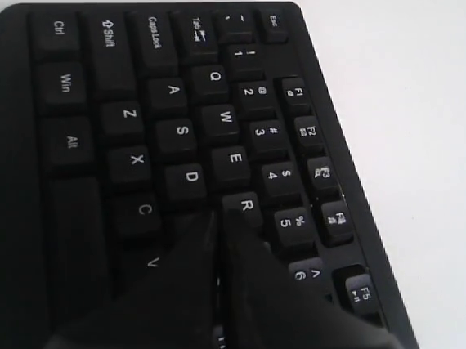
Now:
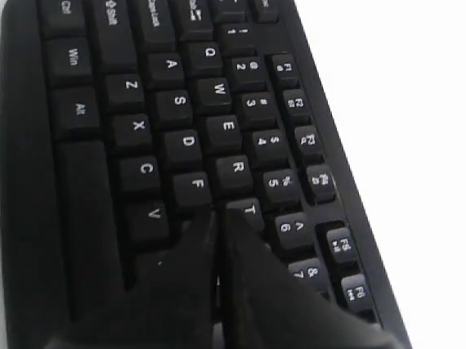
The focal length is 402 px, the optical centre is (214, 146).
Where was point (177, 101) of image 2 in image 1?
[180, 131]
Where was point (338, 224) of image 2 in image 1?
[356, 268]
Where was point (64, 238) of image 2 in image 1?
[52, 289]
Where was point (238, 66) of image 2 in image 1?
[245, 91]
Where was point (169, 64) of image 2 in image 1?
[171, 90]
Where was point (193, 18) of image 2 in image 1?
[197, 39]
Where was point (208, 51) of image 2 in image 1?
[213, 75]
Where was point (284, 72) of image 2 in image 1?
[295, 97]
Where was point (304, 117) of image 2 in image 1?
[317, 147]
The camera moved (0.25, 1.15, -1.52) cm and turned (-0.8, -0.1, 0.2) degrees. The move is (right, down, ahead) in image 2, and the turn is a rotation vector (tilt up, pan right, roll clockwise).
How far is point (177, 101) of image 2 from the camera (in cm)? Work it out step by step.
Match in image 1: (180, 131)
Lens distortion: small
With the camera's turn undone = (180, 131) rotated by (0.8, 0.1, -0.2) degrees = (181, 125)
Shift in y = 125 - 101 = 24 px
Pixels from centre = 125 - 146 = -21 px
Depth = (focal length · move down - pixels from centre · move ahead) / shift = (402 · 1.15 - (-21) · (-1.52)) / 24 = (462.3 - 31.92) / 24 = 430.38 / 24 = 17.9 cm
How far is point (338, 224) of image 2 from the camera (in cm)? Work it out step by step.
Match in image 1: (356, 268)
Lens distortion: small
With the camera's turn undone = (356, 268) rotated by (0.8, 0.1, -0.2) degrees = (357, 261)
Shift in y = 261 - 224 = 37 px
Pixels from centre = 261 - 146 = 115 px
Depth = (focal length · move down - pixels from centre · move ahead) / shift = (402 · 1.15 - 115 · (-1.52)) / 37 = (462.3 - (-174.8)) / 37 = 637.1 / 37 = 17.2 cm
